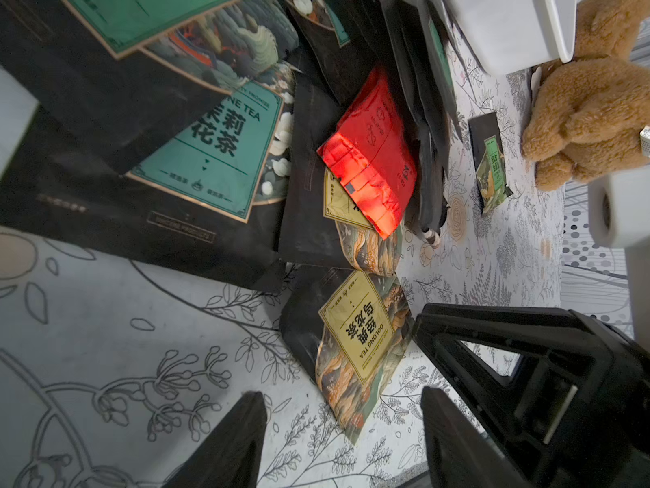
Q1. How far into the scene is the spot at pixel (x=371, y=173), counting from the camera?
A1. Depth: 12.8 centimetres.

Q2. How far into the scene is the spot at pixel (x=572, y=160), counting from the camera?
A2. Depth: 37.1 centimetres.

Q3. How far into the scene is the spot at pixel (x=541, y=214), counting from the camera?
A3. Depth: 43.7 centimetres.

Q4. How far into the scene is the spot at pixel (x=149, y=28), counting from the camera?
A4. Depth: 8.4 centimetres.

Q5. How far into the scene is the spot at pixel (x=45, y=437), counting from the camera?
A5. Depth: 7.7 centimetres.

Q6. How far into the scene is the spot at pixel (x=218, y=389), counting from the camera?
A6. Depth: 10.5 centimetres.

